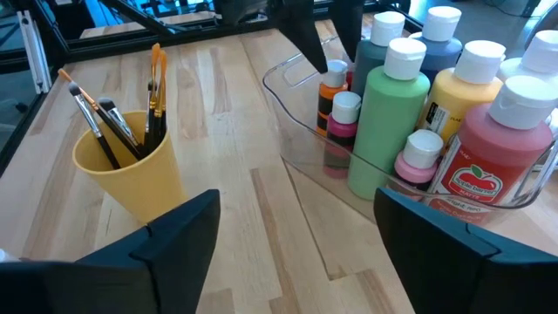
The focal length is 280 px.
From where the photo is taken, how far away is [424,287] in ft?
0.261

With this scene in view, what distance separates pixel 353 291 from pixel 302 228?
75 mm

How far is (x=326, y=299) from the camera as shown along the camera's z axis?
0.809 feet

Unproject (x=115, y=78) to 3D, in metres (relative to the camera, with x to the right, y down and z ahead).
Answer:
(-0.307, -0.146, 0.533)

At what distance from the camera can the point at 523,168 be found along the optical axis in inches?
6.87

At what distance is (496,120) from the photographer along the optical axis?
0.580ft

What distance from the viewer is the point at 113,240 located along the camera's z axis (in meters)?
0.298

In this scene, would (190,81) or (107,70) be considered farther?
(107,70)

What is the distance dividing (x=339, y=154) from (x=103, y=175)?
21.6cm

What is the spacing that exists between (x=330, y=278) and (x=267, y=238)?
0.073 metres

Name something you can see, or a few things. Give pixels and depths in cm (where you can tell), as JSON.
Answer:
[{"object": "clear plastic tray", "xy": [300, 131]}, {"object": "yellowish ribbed cup", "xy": [131, 170], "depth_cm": 22.6}]

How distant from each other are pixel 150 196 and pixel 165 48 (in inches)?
18.13

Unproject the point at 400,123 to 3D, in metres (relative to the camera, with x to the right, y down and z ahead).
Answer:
(0.100, -0.027, 0.231)

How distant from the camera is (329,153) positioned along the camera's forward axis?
1.026 feet

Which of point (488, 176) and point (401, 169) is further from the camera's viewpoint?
point (401, 169)

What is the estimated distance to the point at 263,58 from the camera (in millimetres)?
557

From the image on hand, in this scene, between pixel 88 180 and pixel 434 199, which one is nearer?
pixel 434 199

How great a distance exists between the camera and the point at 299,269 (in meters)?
0.266
